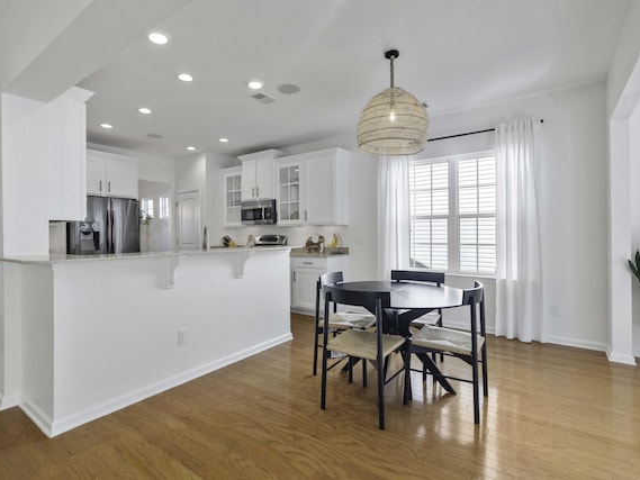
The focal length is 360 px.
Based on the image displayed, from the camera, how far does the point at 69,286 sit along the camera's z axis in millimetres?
2184

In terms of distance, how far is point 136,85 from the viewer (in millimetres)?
3534

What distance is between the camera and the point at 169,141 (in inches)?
222

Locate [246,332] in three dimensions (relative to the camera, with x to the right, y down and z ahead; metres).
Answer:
(-0.72, 0.91, 3.49)

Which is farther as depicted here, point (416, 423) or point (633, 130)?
point (633, 130)

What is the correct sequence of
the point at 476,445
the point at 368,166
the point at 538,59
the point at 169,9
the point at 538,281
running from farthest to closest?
1. the point at 368,166
2. the point at 538,281
3. the point at 538,59
4. the point at 476,445
5. the point at 169,9

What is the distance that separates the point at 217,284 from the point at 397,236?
249cm

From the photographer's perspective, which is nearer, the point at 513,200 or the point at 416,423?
the point at 416,423

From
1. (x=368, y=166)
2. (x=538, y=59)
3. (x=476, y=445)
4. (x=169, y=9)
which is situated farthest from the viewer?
(x=368, y=166)

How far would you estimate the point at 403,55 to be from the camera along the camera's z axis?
2.96m

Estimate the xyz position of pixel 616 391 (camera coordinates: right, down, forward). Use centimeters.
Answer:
(219, 112, 264)

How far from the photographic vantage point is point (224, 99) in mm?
3927

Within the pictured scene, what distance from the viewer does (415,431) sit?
2.14m

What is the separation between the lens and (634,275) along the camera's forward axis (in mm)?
3282

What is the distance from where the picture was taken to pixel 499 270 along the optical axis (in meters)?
4.01

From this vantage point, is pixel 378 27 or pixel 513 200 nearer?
pixel 378 27

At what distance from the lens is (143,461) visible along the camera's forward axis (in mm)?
1870

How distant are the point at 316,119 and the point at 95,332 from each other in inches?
136

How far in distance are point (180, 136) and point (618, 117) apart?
17.3 feet

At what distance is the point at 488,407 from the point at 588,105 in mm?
3161

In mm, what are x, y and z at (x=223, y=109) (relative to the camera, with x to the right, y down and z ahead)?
(-1157, -1558, 4248)

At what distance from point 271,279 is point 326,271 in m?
1.38

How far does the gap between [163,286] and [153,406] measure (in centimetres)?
84
